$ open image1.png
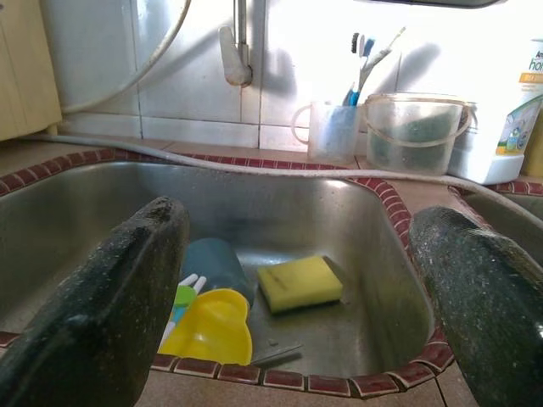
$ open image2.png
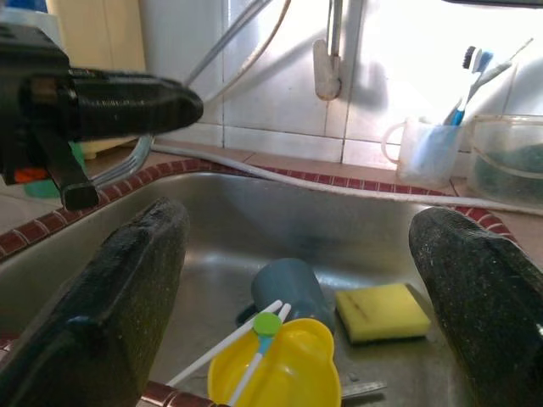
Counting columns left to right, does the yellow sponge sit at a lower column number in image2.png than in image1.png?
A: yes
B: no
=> B
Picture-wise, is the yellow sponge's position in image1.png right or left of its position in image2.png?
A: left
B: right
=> A
